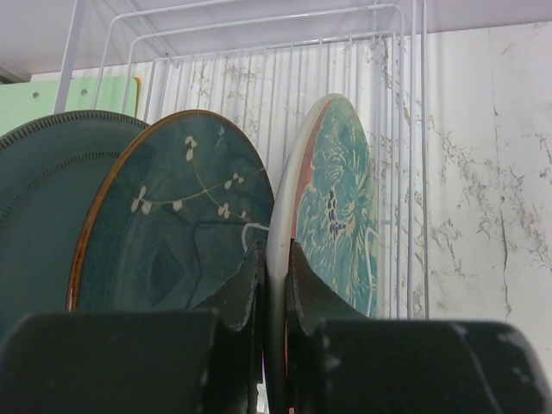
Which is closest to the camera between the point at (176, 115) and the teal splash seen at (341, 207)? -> The point at (176, 115).
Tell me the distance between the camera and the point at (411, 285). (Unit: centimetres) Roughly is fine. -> 30 centimeters.
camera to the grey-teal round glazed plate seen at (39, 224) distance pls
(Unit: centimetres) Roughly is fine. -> 20 centimeters.
